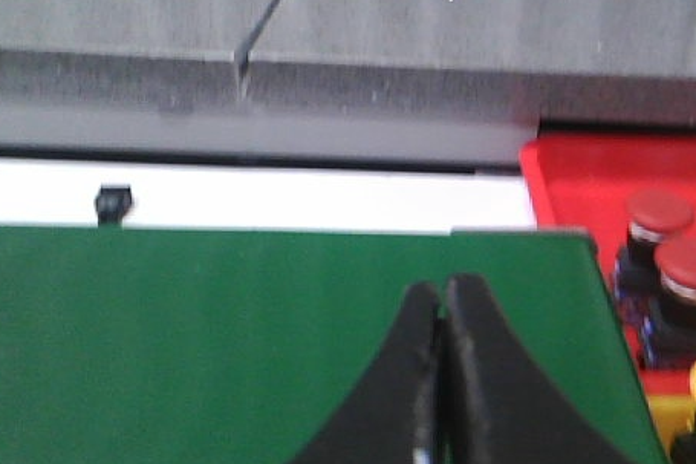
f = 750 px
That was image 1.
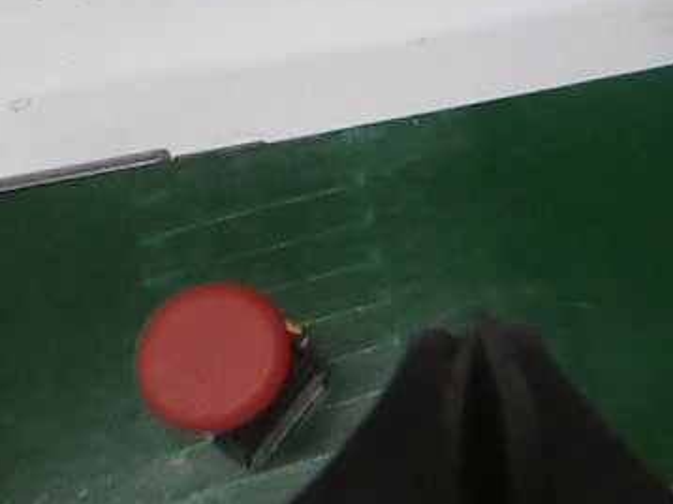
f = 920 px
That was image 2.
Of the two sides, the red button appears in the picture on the left.
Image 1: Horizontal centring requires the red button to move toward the left.
